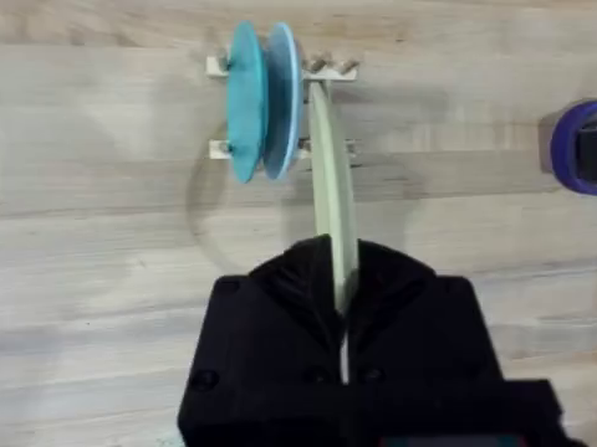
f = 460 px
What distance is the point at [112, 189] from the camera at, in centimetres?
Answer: 39.7
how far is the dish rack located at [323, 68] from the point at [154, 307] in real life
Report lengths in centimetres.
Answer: 25.7
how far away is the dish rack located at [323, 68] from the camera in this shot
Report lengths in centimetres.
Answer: 38.9
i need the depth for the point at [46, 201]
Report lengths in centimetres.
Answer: 39.2
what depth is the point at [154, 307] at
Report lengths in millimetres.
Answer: 417
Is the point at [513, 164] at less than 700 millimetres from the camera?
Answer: yep
